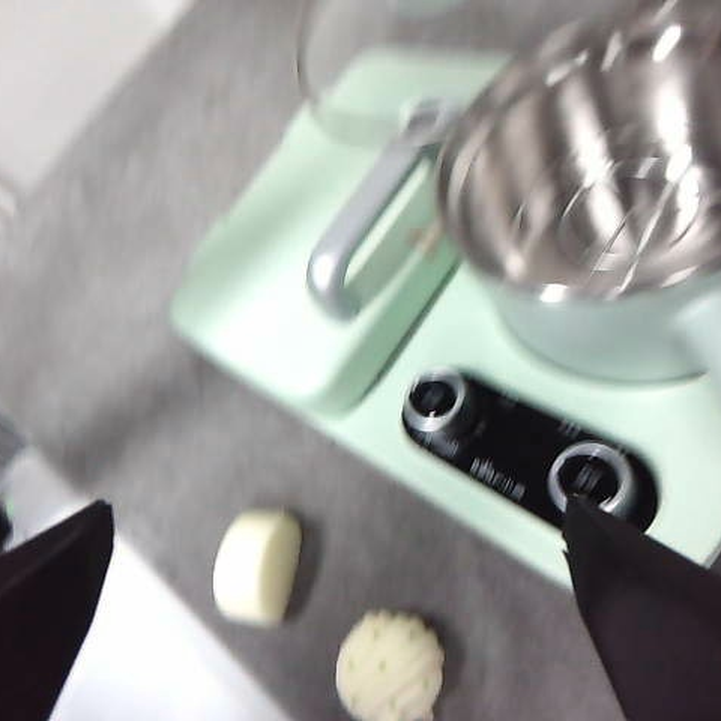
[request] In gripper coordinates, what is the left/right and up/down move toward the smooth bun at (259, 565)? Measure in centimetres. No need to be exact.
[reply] 5 centimetres left, 18 centimetres down
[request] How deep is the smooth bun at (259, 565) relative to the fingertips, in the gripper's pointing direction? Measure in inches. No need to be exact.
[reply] 8 inches
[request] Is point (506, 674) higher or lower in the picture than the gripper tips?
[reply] lower
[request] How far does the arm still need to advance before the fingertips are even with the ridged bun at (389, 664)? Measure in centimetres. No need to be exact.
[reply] 16 centimetres
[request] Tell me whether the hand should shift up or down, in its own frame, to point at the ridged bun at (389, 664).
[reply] down
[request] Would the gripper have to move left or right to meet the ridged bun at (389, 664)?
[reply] right
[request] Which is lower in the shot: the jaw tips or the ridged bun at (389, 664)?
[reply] the ridged bun at (389, 664)
